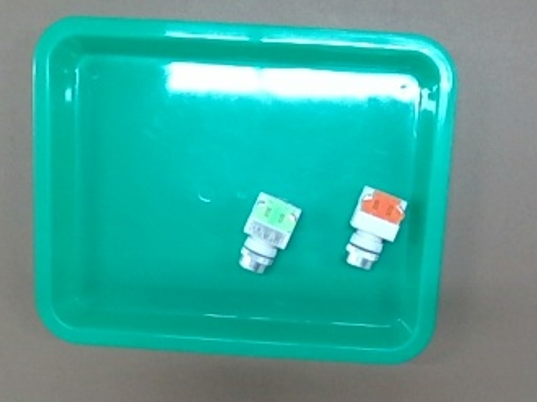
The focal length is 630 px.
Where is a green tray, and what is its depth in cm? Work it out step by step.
Location: (70, 192)
Edge pixels: (35, 177), (446, 202)
Apparent size = sqrt((446 - 35)^2 + (202 - 177)^2) = 412 px
True size: about 33.0 cm
Depth = focal length * true size / apparent size = 630 * 33.0 / 412 = 50.5 cm
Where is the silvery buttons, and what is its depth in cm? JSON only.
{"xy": [270, 231], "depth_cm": 50.8}
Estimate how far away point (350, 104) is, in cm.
51.9
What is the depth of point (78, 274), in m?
0.543
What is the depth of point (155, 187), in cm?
53.4
